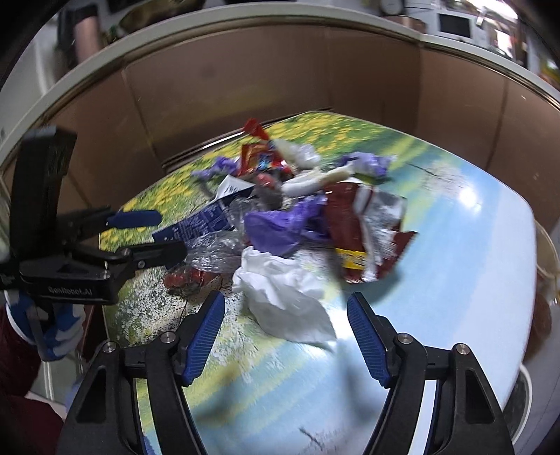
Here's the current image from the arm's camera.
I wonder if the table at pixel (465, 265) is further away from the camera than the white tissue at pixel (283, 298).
yes
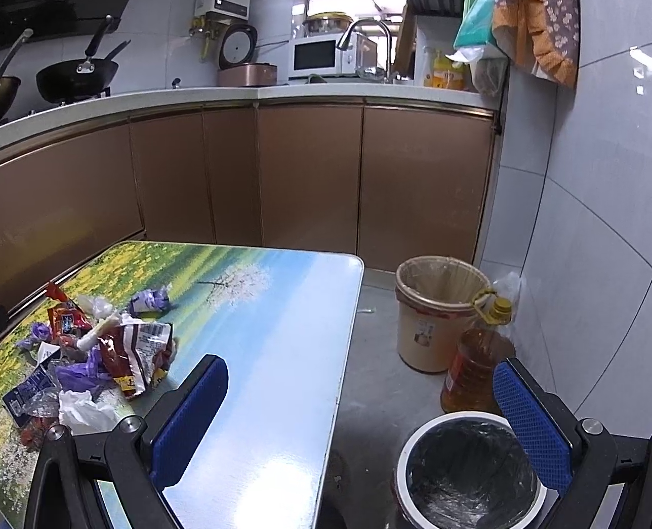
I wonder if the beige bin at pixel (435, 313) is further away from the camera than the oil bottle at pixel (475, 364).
yes
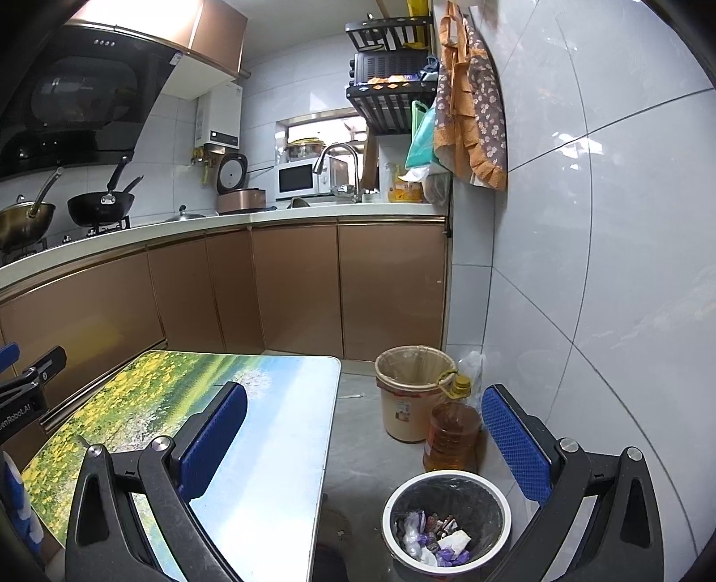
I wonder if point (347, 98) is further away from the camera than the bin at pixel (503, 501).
yes
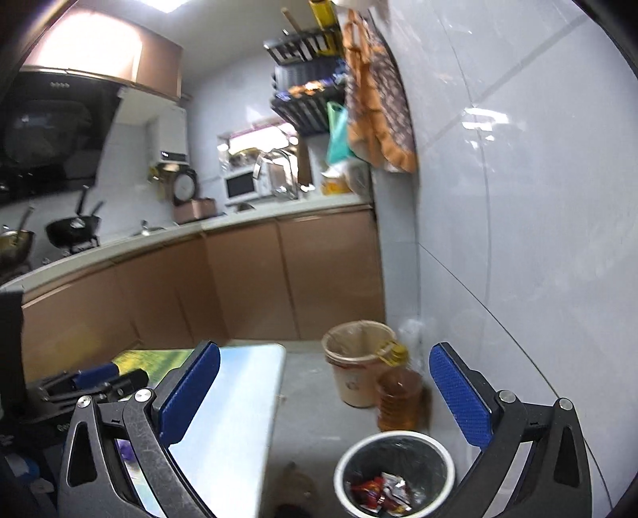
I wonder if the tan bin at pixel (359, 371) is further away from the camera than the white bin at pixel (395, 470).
yes
